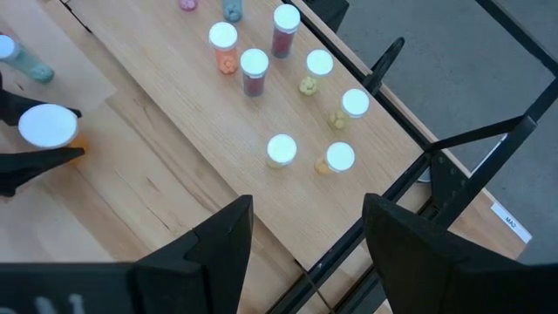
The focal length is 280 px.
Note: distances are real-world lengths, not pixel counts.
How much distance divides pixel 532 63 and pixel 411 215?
1907 millimetres

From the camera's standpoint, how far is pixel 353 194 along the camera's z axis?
1.045 feet

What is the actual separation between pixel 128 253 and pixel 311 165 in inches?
9.20

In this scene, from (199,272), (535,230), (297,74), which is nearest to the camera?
(199,272)

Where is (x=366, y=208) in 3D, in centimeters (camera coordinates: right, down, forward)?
(3.0, 1.8, 10.2)

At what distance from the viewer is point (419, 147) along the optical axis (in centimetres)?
33.5

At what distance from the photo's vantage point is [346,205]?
0.32 meters

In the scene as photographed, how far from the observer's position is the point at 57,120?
0.907 feet

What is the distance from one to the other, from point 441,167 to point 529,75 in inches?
61.79

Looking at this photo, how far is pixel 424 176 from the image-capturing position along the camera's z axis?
357mm

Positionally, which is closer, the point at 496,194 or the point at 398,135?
the point at 398,135

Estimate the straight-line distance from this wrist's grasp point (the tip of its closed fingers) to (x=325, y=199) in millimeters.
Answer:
210

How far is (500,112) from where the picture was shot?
136.8cm

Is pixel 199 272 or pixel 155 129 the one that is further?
pixel 155 129

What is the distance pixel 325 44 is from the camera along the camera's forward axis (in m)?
0.38

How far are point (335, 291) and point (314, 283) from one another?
0.136 feet

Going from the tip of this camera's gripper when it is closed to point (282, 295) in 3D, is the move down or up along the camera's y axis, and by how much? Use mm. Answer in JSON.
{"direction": "down", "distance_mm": 144}

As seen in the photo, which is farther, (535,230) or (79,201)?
(535,230)

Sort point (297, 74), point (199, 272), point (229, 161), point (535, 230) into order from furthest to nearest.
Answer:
1. point (535, 230)
2. point (297, 74)
3. point (229, 161)
4. point (199, 272)

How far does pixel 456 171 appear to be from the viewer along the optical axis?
13.92 inches

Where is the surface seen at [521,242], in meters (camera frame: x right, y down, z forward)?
(0.323, 0.112, 0.380)

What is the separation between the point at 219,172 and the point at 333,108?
0.15m

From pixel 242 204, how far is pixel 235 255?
1.9 cm

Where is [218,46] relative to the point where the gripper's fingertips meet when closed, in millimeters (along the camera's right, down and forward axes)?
(-72, -125, 157)

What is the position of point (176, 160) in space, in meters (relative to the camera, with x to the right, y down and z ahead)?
(-0.131, 0.002, 0.347)

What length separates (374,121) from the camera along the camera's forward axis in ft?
1.10

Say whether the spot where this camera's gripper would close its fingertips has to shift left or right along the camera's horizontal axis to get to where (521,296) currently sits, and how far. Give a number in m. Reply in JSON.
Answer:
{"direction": "right", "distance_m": 0.026}
